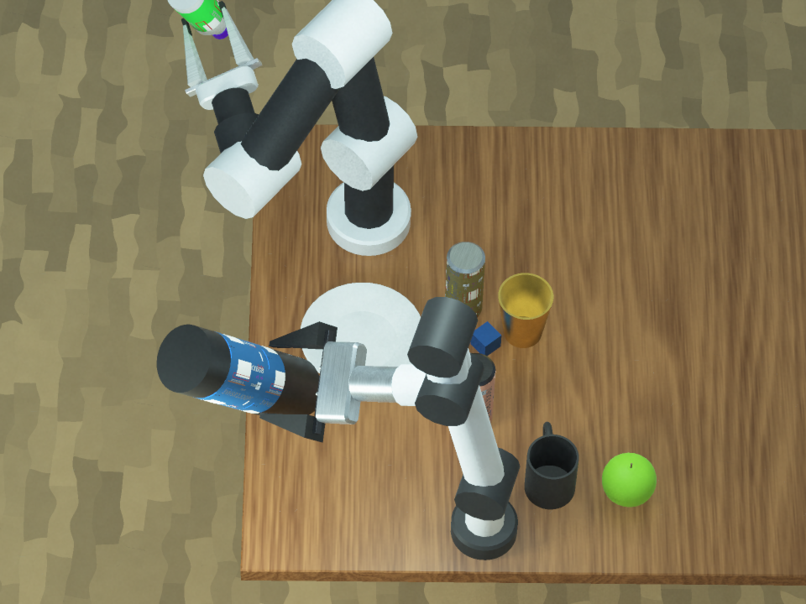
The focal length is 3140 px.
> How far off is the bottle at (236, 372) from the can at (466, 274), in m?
0.46
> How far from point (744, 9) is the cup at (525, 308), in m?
1.35
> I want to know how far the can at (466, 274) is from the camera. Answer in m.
4.30
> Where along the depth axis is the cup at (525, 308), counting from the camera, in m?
4.40
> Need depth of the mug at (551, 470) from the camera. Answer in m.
4.28
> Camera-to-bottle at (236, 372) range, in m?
3.98
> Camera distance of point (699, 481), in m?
4.28
